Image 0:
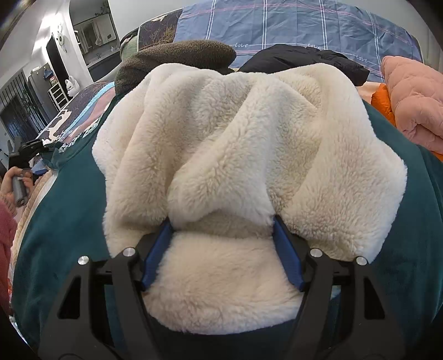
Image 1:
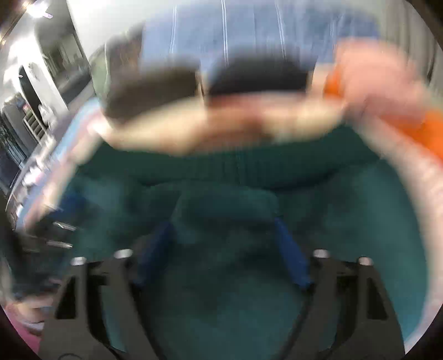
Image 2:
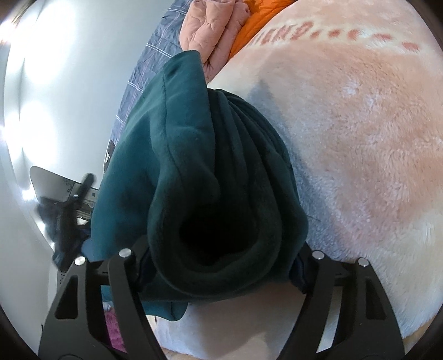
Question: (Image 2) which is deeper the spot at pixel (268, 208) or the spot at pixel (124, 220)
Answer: spot at pixel (124, 220)

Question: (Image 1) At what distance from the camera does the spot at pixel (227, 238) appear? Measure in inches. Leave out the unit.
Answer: 4.4

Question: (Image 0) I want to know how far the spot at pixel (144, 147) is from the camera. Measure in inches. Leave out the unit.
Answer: 3.7

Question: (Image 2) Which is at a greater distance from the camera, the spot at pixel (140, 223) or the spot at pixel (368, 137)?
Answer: spot at pixel (140, 223)

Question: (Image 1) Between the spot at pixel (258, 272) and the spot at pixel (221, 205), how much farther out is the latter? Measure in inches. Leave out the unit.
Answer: 1.7

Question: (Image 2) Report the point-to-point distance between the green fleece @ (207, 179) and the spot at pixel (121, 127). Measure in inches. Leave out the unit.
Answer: 53.9

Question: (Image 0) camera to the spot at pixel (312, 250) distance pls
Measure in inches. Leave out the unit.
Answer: 2.9

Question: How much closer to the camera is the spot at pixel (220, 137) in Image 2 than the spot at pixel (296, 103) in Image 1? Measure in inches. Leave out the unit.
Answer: 6.5

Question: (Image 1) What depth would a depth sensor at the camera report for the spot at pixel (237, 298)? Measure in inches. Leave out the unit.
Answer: 3.0

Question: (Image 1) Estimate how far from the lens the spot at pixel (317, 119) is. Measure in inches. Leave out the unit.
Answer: 9.5

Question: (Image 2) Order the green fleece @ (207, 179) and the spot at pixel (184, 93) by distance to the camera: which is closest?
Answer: green fleece @ (207, 179)

